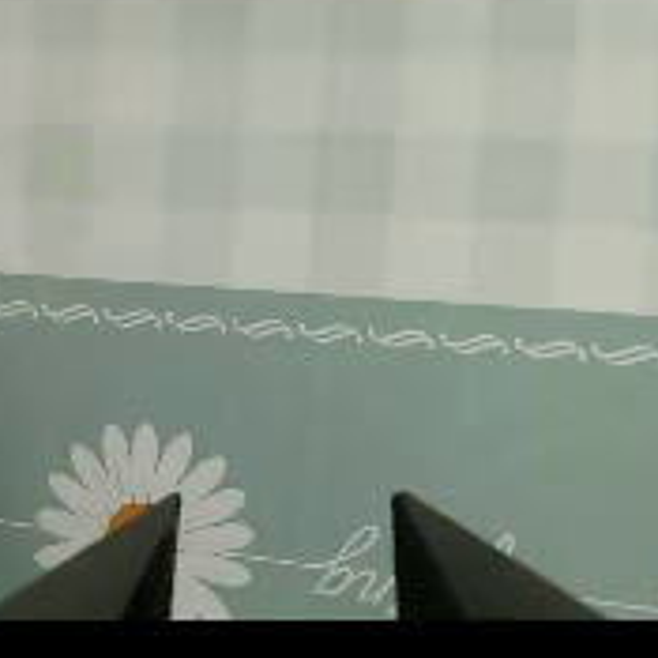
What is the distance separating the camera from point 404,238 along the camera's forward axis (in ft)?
1.398

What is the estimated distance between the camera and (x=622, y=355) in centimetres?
40.8

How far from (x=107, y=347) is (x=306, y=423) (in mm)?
113

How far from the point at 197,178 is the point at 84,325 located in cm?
9.8

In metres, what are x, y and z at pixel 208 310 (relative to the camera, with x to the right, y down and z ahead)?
(-0.062, -0.010, 0.441)

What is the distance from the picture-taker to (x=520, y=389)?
1.363 ft

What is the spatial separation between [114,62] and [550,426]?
0.945 ft

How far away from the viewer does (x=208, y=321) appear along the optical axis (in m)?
0.441

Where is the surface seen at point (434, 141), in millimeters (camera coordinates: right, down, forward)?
(51, -91, 424)

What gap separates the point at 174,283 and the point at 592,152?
213 mm

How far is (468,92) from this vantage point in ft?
1.381

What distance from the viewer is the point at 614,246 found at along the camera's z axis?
0.410m

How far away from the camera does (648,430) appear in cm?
40.4

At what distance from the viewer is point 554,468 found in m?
0.411

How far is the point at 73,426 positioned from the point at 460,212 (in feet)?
0.751

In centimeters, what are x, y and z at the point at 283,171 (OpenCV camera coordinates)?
(-2.3, -8.0, 43.6)

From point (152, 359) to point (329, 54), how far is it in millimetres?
178

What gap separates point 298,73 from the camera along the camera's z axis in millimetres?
434
